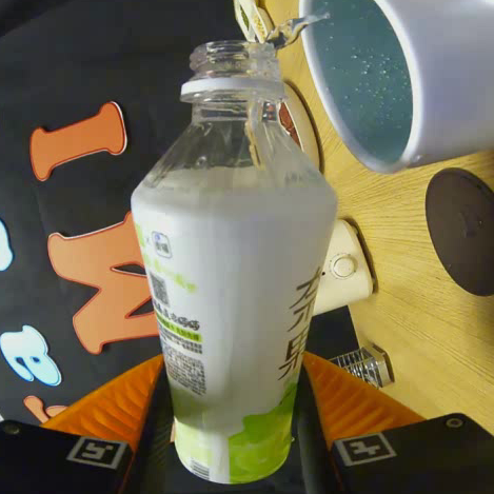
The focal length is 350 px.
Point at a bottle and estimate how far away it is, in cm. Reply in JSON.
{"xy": [231, 199], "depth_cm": 7.9}
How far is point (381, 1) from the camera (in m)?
0.073
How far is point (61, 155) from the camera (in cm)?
79.8
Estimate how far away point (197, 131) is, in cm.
9.4
